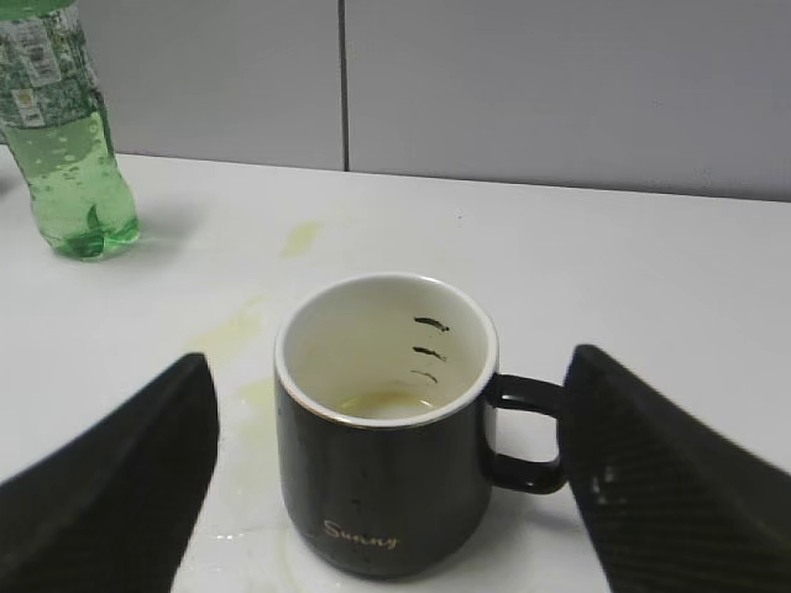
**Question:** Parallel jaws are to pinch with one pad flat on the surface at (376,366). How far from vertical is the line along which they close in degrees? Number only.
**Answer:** 89

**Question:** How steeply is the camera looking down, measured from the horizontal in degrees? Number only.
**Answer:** 40

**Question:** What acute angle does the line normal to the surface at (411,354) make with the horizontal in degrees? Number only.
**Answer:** 1

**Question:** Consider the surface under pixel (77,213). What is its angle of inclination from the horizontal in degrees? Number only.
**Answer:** 87

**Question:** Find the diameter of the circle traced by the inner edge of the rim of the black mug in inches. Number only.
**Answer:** 3.0

